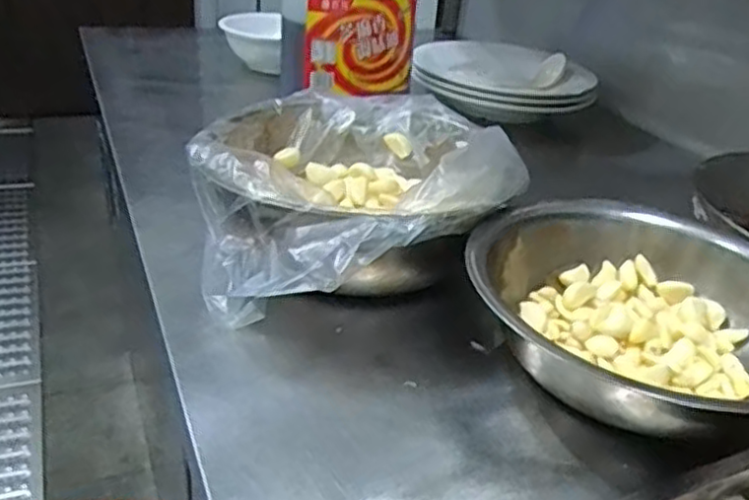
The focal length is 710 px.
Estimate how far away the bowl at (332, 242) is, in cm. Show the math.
Edges: (200, 284), (521, 157)
Physical span ≈ 31.9 cm
Span in pixels = √((521 − 200)² + (284 − 157)²) = 345 px
Distance from the camera = focal length × physical span / span in pixels = 710 × 31.9 / 345 = 65.6 cm
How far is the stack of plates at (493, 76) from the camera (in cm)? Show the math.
Edges: (411, 75), (597, 91)
Physical span ≈ 30.9 cm
Span in pixels = √((597 − 411)² + (91 − 75)²) = 187 px
Distance from the camera = focal length × physical span / span in pixels = 710 × 30.9 / 187 = 117.3 cm
